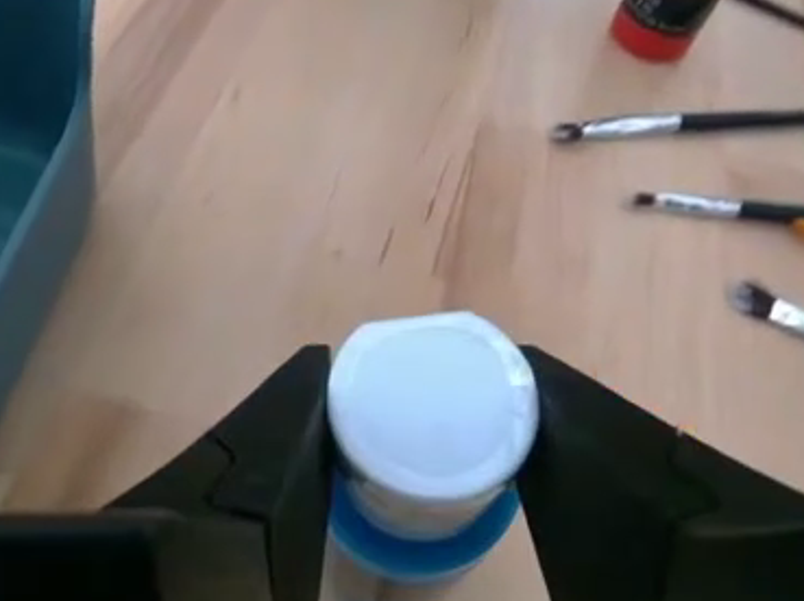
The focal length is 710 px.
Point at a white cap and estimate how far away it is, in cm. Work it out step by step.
Pixel: (432, 386)
Edges: (332, 422), (537, 396)
Size in the image = sqrt((537 - 332)^2 + (422 - 396)^2) = 207 px
Physical size ≈ 2.6 cm
Depth = focal length * physical size / size in the image = 710 * 2.6 / 207 = 8.9 cm
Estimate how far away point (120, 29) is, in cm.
26.4
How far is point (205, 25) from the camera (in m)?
0.27
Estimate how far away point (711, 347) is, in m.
0.22
